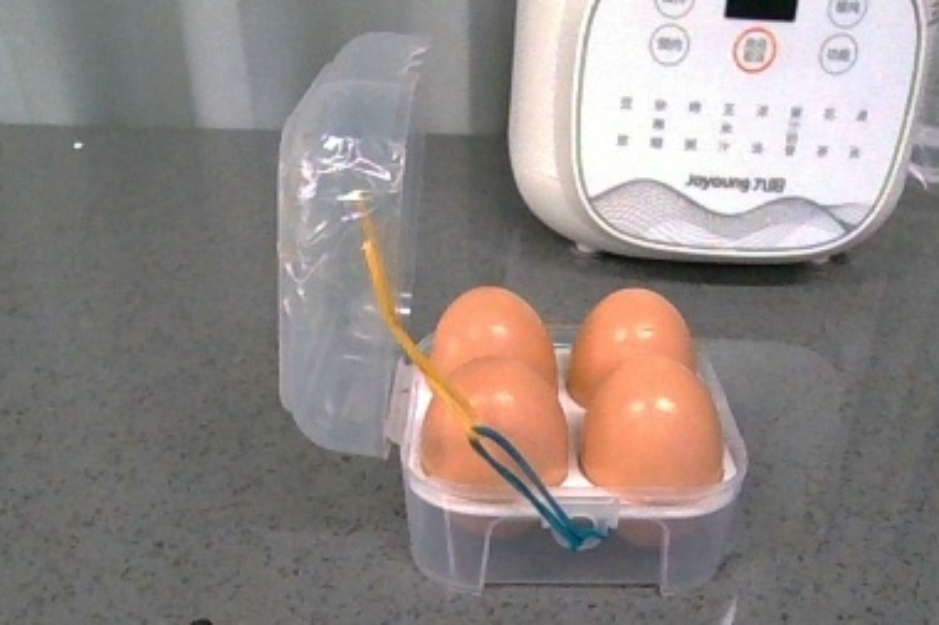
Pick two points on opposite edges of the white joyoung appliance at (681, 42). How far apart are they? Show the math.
Real size ≈ 18.7 cm
Opposite edges: (518, 32), (927, 59)
Size in pixels = sqrt((927 - 518)^2 + (59 - 32)^2) = 410 px
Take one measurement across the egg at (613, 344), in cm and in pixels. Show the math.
Real size ≈ 3.8 cm
Opposite edges: (571, 360), (682, 319)
Size in pixels = sqrt((682 - 571)^2 + (360 - 319)^2) = 118 px
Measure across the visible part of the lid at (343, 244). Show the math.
Real size ≈ 11.0 cm
Opposite edges: (332, 450), (356, 38)
Size in pixels = sqrt((356 - 332)^2 + (450 - 38)^2) = 413 px
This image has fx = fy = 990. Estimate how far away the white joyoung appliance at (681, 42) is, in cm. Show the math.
Depth = focal length * real size / size in pixels = 990 * 18.7 / 410 = 45.2 cm
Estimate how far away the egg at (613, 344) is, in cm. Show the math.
Depth = focal length * real size / size in pixels = 990 * 3.8 / 118 = 31.9 cm
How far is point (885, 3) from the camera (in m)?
0.417
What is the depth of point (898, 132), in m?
0.446
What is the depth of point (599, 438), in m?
0.282
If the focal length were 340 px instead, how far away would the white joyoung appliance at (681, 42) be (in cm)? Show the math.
Depth = focal length * real size / size in pixels = 340 * 18.7 / 410 = 15.5 cm
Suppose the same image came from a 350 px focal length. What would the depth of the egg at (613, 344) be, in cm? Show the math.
Depth = focal length * real size / size in pixels = 350 * 3.8 / 118 = 11.3 cm
